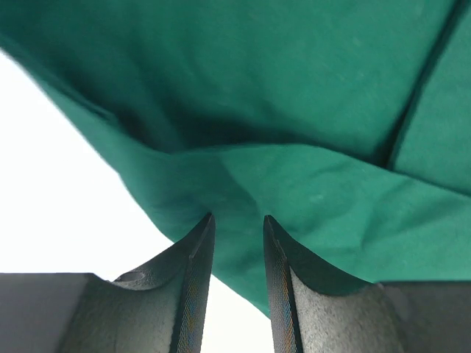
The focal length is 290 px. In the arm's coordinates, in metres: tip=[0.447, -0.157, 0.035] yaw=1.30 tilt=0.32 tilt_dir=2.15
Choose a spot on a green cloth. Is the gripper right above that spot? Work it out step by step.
Green cloth: at (243, 110)
Spot straight below the gripper: (235, 209)
Offset right in the image ≈ 0.005 m
Offset up in the image ≈ 0.052 m
Image right, in the arm's axes = (cos(yaw), sin(yaw)) = (cos(1.30), sin(1.30)) = (0.267, 0.964)
Image up, in the arm's axes = (-sin(yaw), cos(yaw)) = (-0.964, 0.267)
Move = offset right * image right + offset up * image up = 0.005 * (0.267, 0.964) + 0.052 * (-0.964, 0.267) = (-0.049, 0.019) m
Target = tip + move = (0.447, -0.157) + (-0.049, 0.019) = (0.398, -0.138) m
Length of the move = sqrt((-0.049)^2 + 0.019^2) = 0.053 m
Lined up (within 0.02 m)? 0.053 >= 0.02, so no
